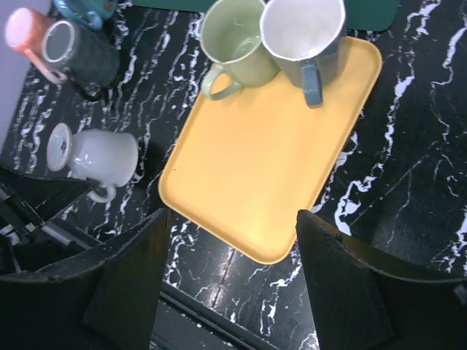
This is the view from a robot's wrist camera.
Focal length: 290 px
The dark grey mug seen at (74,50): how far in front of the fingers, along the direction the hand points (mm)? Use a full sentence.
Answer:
The approach depth from the fingertips to the dark grey mug seen at (74,50) is about 354 mm.
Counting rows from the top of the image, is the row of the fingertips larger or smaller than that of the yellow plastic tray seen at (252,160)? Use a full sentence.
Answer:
The row number is larger for the fingertips.
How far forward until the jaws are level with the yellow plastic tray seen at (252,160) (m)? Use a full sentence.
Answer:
The forward distance from the fingertips along the gripper's axis to the yellow plastic tray seen at (252,160) is 0.191 m.
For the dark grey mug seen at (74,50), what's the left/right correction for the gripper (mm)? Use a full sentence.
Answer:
The left/right displacement of the dark grey mug seen at (74,50) relative to the tool tip is 249 mm to the left.
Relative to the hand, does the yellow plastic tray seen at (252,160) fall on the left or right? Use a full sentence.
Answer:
Aligning the TCP with the yellow plastic tray seen at (252,160) requires a shift to the right.
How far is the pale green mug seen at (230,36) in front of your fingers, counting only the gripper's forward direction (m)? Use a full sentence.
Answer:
The approach-axis offset between the TCP and the pale green mug seen at (230,36) is 0.310 m.
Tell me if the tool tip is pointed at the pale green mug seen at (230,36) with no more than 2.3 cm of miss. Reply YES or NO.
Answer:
NO
